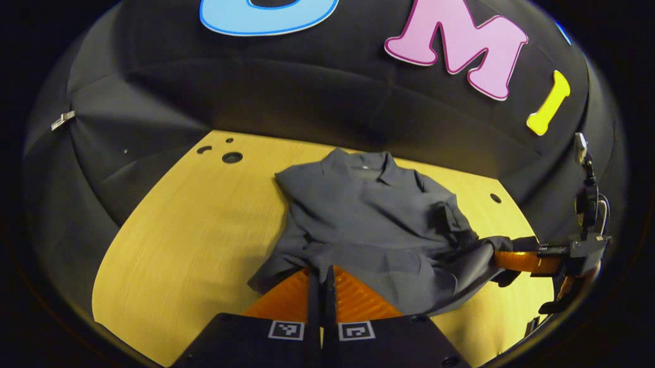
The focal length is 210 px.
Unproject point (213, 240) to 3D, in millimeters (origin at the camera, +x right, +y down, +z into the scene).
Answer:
(-185, 105, 280)

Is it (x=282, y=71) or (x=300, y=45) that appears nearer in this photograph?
(x=300, y=45)

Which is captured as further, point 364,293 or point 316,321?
point 364,293

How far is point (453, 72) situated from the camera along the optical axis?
31.3cm

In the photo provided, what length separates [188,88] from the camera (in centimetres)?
37.9

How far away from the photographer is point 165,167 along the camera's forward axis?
1.703ft

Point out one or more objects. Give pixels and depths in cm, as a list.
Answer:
- yellow worktop [184,245]: 25.8 cm

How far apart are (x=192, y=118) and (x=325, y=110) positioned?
15.75 inches

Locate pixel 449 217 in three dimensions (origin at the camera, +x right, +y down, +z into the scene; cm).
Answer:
(22.2, 7.0, 31.8)

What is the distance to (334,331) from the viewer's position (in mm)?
65

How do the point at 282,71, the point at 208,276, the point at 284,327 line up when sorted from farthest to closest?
the point at 282,71 → the point at 208,276 → the point at 284,327

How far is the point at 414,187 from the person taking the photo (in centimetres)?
45.6

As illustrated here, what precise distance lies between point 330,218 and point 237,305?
0.210 metres

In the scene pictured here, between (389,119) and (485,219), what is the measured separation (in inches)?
15.31

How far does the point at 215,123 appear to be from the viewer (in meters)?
0.500

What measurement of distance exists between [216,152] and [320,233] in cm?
37.7

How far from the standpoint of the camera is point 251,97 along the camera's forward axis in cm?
42.1

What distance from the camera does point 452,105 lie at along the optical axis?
38.3 centimetres
